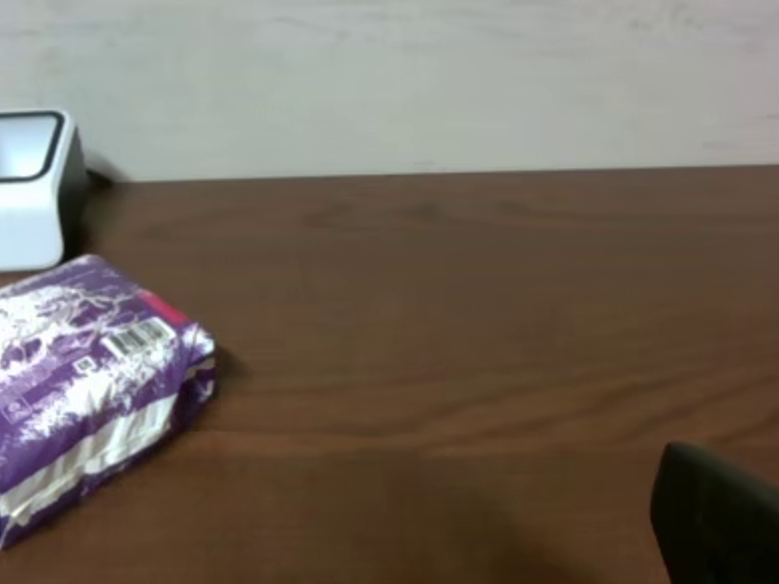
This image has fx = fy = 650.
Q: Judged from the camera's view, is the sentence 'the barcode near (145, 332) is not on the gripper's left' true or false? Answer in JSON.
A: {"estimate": "false"}
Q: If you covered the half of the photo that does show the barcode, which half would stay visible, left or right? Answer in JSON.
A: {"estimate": "right"}
